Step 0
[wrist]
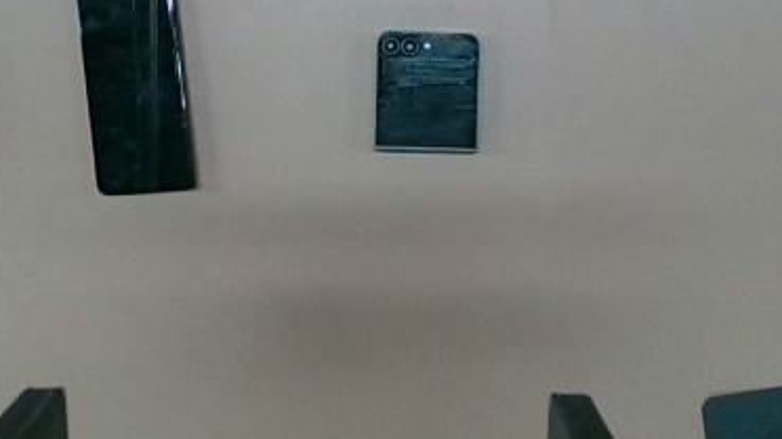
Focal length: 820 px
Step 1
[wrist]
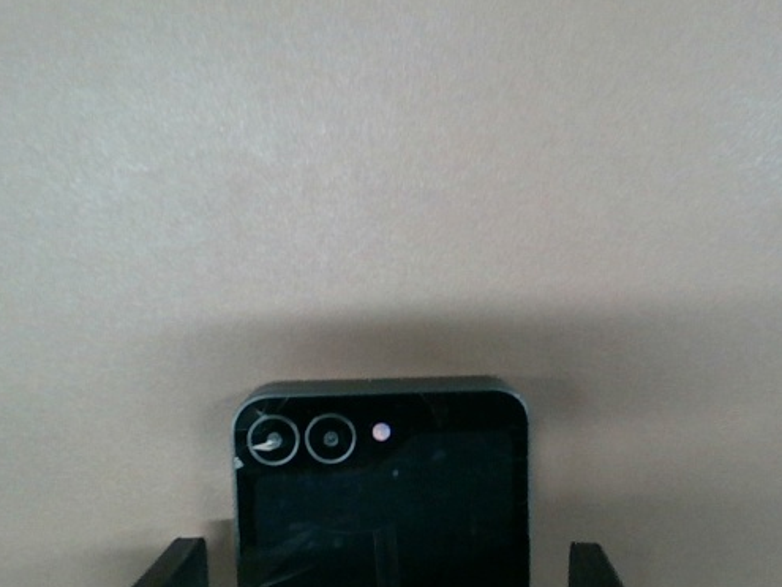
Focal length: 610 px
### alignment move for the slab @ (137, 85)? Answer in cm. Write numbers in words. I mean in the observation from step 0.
left: fifteen centimetres and up: four centimetres

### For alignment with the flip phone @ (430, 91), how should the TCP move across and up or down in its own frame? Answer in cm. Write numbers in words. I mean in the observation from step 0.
right: six centimetres and up: four centimetres

